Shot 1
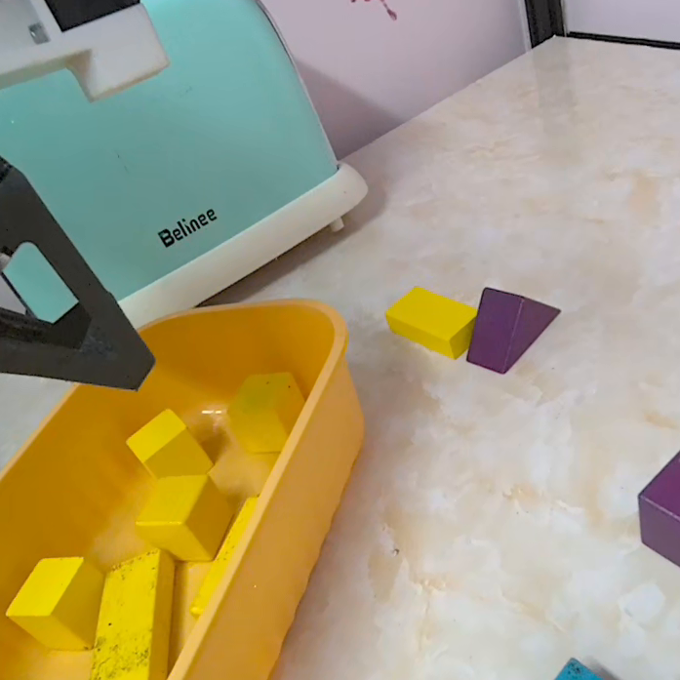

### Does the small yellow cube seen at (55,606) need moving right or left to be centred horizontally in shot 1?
right

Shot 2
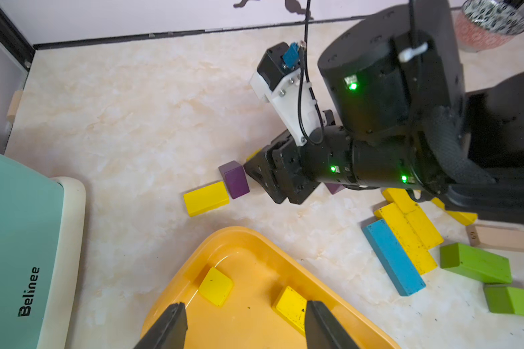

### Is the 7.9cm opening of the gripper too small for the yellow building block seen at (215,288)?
no

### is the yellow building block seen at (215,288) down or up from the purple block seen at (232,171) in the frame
down

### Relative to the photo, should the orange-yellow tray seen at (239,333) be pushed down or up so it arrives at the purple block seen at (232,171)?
up

